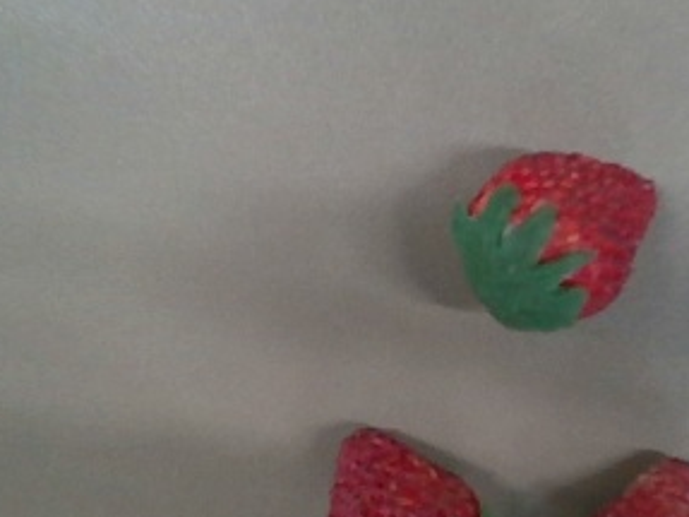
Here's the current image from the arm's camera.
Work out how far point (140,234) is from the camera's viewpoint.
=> 186 millimetres
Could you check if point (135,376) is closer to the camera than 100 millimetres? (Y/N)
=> N
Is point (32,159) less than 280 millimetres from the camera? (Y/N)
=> Y
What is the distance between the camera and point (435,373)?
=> 188 millimetres
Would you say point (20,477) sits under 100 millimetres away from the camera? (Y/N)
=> N
